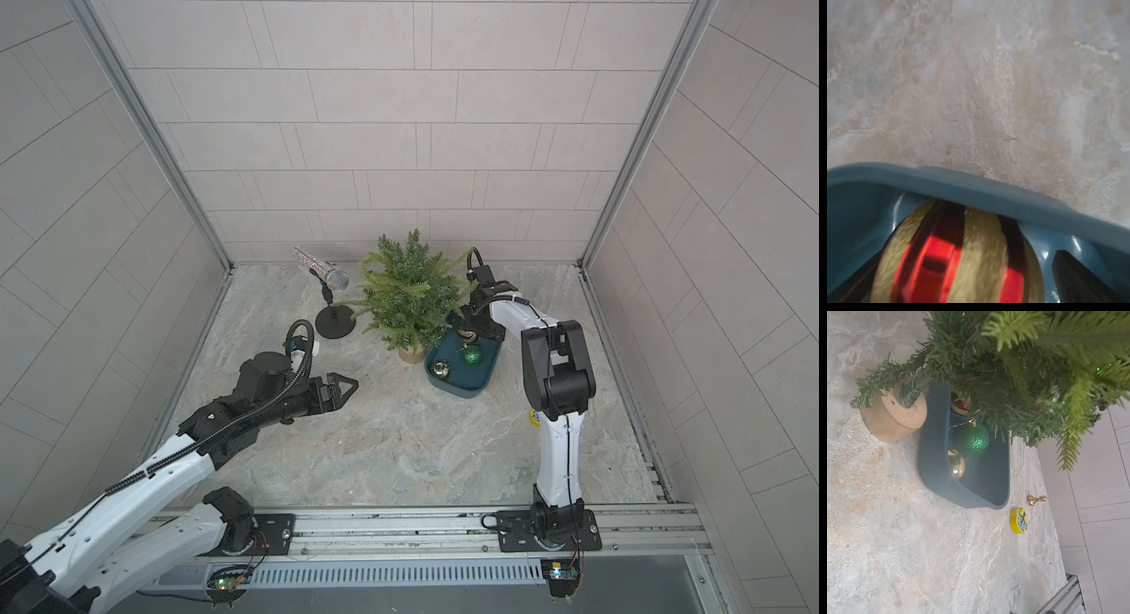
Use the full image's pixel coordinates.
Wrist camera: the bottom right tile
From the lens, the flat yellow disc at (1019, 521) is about 52 cm away.
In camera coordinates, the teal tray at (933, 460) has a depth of 32 cm.
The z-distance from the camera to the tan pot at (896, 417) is 27 cm.
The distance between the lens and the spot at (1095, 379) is 15 cm.
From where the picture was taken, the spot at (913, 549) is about 29 cm away.
